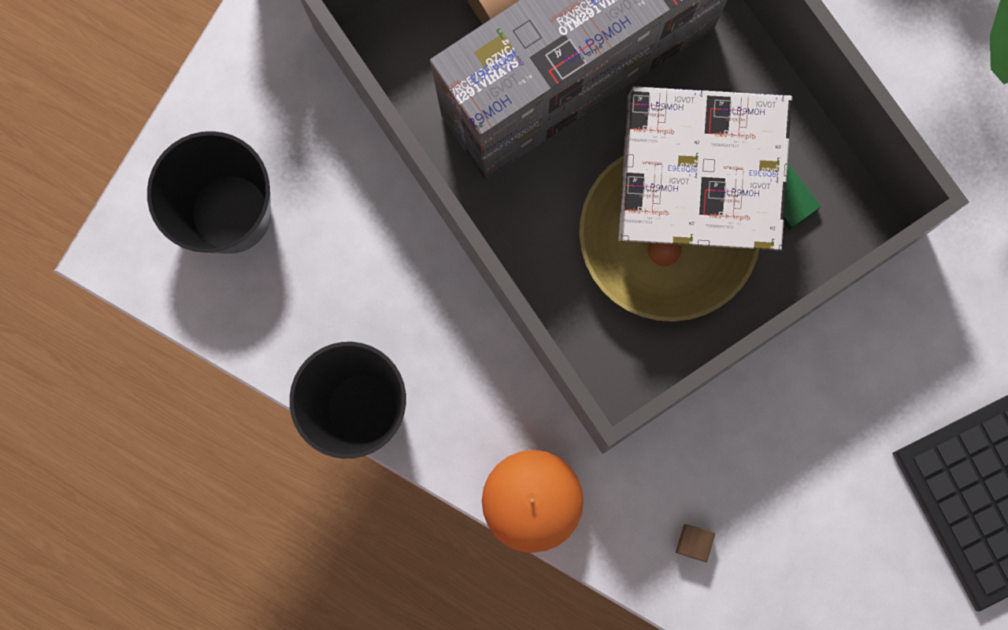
The scene depth at the block at (695, 542) is 113.8 centimeters.
Between the spot at (825, 561) and the box at (705, 168), the distance is 31.3 centimeters.
The camera is separated from the cup at (210, 194) by 120.2 centimeters.
The camera is separated from the spot at (825, 561) by 115.6 centimeters.
The distance between the lens and the box at (705, 168) is 107.5 centimeters.
Looking through the camera, the spot at (319, 378) is about 113.4 centimeters away.
